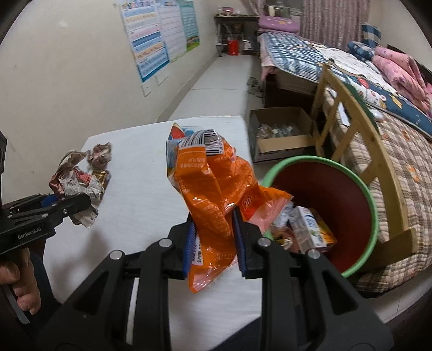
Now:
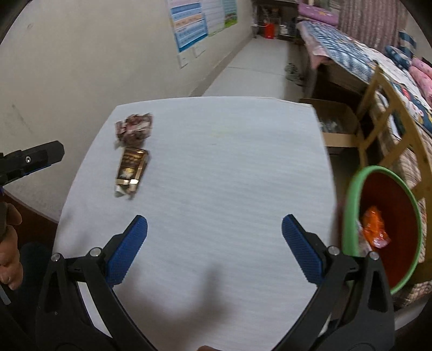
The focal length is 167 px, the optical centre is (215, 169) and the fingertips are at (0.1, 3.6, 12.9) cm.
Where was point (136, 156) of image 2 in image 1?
[100, 175]
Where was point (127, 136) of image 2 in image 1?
[94, 161]
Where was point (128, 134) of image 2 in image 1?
[95, 160]
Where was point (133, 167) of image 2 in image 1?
[98, 183]
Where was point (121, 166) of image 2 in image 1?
[90, 183]
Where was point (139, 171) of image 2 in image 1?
[101, 185]
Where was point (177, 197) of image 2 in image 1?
[127, 202]
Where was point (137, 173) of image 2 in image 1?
[100, 188]
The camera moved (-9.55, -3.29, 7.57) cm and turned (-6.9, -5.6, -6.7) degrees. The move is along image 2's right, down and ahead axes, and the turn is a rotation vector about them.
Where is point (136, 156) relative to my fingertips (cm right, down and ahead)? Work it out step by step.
In image 1: (100, 175)
Lens distortion: too large to triangulate
Estimated depth ≈ 27.0 cm
Right of the camera ≈ -13.8 cm
Down from the camera ≈ -2.3 cm
Offset = (right, down, depth) − fingertips = (-13.8, -2.3, 27.0) − (0.1, 3.6, 12.9) = (-13.9, -5.9, 14.1) cm
Would closing now pinch that exact spot? no
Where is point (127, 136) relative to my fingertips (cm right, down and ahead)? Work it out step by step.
In image 1: (94, 161)
Lens distortion: too large to triangulate
Estimated depth ≈ 28.7 cm
Right of the camera ≈ -17.0 cm
Down from the camera ≈ -6.5 cm
Offset = (right, down, depth) − fingertips = (-17.0, -6.5, 28.7) − (0.1, 3.6, 12.9) = (-17.1, -10.1, 15.8) cm
Would closing now pinch that exact spot? no
